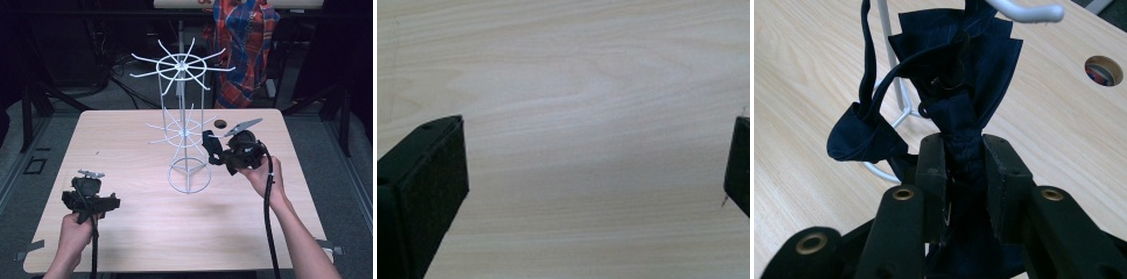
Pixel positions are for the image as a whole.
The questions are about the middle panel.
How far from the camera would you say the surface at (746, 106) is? 19.8 cm, roughly.
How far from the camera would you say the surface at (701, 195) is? 19.0 cm, roughly.
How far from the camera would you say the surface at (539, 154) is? 21.8 cm, roughly.
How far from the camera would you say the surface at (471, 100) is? 23.9 cm, roughly.
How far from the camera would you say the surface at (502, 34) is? 24.9 cm, roughly.
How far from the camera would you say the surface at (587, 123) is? 21.7 cm, roughly.
